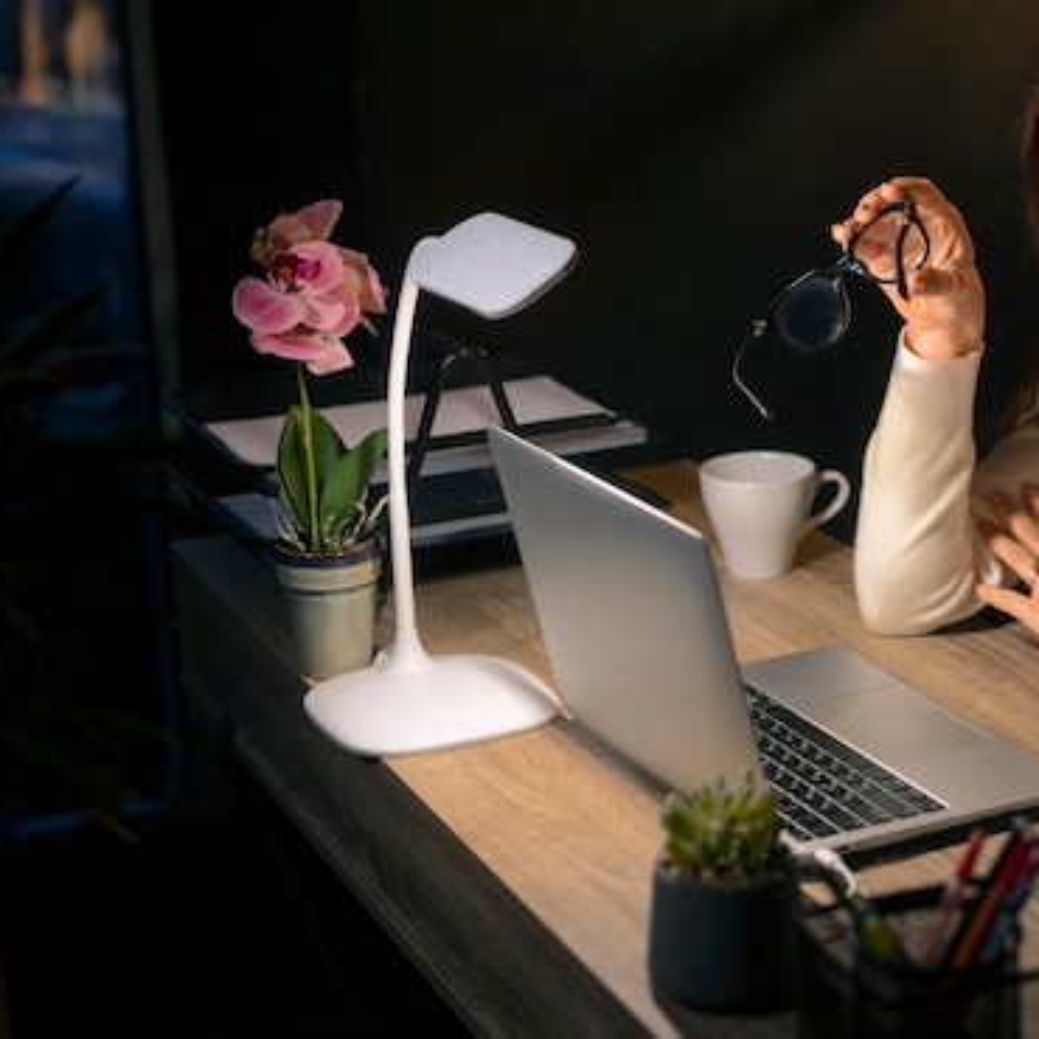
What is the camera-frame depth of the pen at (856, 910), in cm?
116.7
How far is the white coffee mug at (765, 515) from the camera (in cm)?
208.4
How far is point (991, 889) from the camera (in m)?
1.16
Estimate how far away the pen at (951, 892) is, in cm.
118.3
